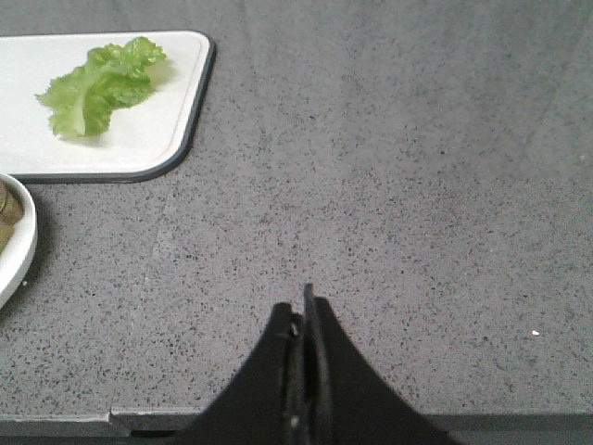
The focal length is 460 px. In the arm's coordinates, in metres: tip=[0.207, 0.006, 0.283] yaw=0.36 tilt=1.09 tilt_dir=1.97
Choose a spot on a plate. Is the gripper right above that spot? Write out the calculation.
Plate: at (17, 254)
Where the gripper would land: below the image
Gap right in the image ≈ -0.222 m
Gap up in the image ≈ 0.152 m
Image right, in the arm's axes = (cos(yaw), sin(yaw)) = (cos(0.36), sin(0.36)) = (0.936, 0.352)
Image up, in the arm's axes = (-sin(yaw), cos(yaw)) = (-0.352, 0.936)
Move = gap right × image right + gap up × image up = -0.222 × (0.936, 0.352) + 0.152 × (-0.352, 0.936) = (-0.261, 0.064) m
New position = tip + move = (0.207, 0.006) + (-0.261, 0.064) = (-0.054, 0.070) m
Distance to move = √((-0.261)² + 0.064²) = 0.269 m
Lined up (within 0.02 m)? 0.269 ≥ 0.02, so no
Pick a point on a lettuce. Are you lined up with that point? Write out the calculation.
Lettuce: at (112, 81)
Where the gripper would land: below the image
Gap right in the image ≈ -0.194 m
Gap up in the image ≈ 0.352 m
Image right, in the arm's axes = (cos(yaw), sin(yaw)) = (cos(0.36), sin(0.36)) = (0.936, 0.352)
Image up, in the arm's axes = (-sin(yaw), cos(yaw)) = (-0.352, 0.936)
Move = gap right × image right + gap up × image up = -0.194 × (0.936, 0.352) + 0.352 × (-0.352, 0.936) = (-0.305, 0.261) m
New position = tip + move = (0.207, 0.006) + (-0.305, 0.261) = (-0.098, 0.267) m
Distance to move = √((-0.305)² + 0.261²) = 0.401 m
Lined up (within 0.02 m)? 0.401 ≥ 0.02, so no
